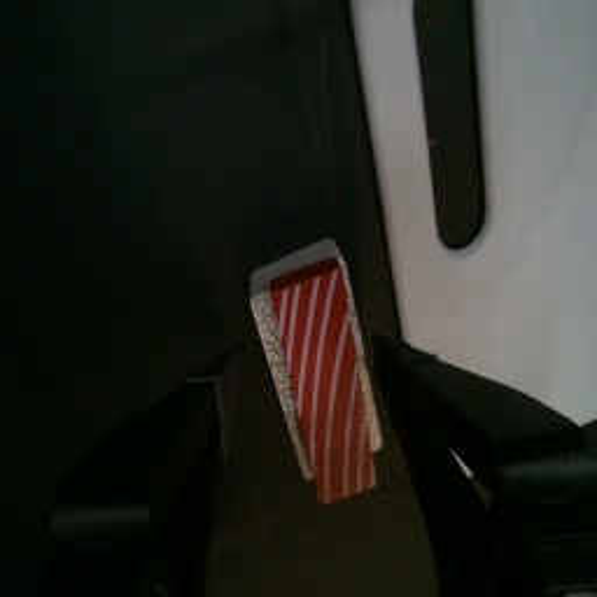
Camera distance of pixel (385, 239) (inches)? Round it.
It's roughly 6 in from the lens.
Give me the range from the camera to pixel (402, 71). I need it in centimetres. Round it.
14 cm or so.
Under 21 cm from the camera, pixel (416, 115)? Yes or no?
Yes
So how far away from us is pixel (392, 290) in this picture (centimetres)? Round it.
The depth is 16 cm.
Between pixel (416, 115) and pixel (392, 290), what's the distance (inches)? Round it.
Roughly 2 in in a straight line.
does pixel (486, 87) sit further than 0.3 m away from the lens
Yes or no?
No
